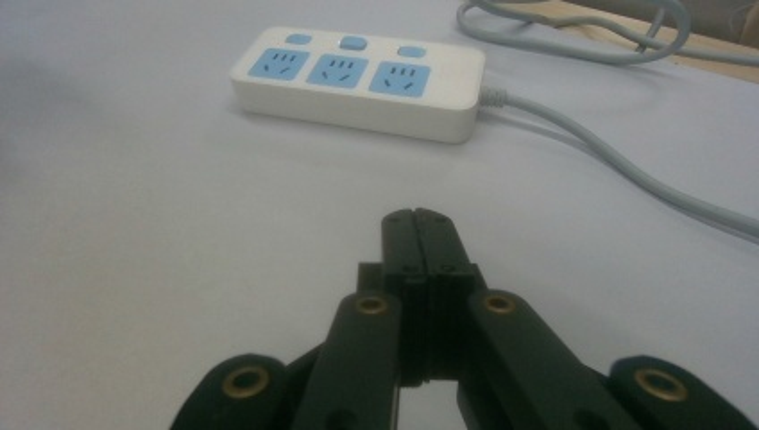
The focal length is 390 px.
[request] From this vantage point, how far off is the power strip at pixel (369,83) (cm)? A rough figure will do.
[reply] 25 cm.
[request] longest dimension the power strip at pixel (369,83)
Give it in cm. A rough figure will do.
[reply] 16 cm.
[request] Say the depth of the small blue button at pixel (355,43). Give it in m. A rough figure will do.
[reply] 0.27 m.
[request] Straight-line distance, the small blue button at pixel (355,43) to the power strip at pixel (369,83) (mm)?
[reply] 44 mm.
